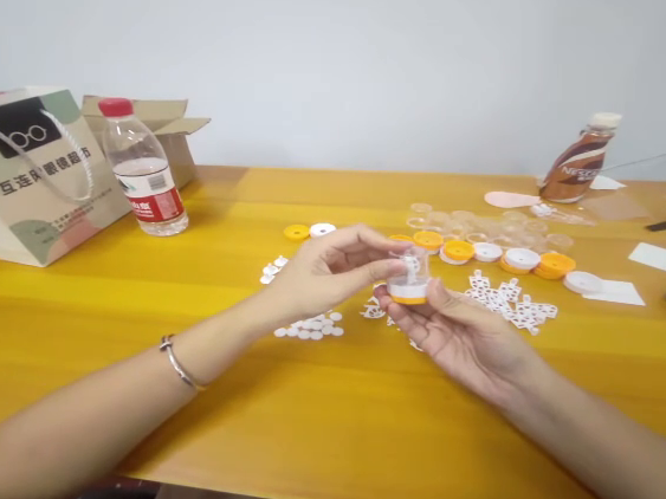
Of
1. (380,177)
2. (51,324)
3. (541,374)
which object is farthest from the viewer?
(380,177)

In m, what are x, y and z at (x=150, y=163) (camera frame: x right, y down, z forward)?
(-0.222, -0.138, 0.427)

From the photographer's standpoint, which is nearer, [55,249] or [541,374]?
[541,374]

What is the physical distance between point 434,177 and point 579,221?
0.23m

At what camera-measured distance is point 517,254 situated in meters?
0.45

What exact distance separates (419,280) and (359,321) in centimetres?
12.7

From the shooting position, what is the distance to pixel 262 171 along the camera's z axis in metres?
0.68

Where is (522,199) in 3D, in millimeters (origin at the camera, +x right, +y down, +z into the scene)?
(286, -102, 581)

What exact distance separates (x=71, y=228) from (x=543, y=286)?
0.57 metres

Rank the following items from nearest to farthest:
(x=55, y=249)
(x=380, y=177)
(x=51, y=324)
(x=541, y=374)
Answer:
1. (x=541, y=374)
2. (x=51, y=324)
3. (x=55, y=249)
4. (x=380, y=177)

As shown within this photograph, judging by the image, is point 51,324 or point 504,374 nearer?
point 504,374

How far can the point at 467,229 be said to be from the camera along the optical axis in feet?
1.60

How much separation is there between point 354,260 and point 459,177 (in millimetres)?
443

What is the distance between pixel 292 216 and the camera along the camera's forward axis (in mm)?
545

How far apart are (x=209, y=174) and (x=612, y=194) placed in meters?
0.69

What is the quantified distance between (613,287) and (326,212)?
14.01 inches

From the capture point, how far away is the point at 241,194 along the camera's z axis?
606mm

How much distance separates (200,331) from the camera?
25.4 centimetres

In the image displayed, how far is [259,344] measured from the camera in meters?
0.35

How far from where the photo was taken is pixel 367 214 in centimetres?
55.3

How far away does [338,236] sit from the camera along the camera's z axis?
0.865 ft

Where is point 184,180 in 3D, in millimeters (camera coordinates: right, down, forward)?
(-266, -164, 633)
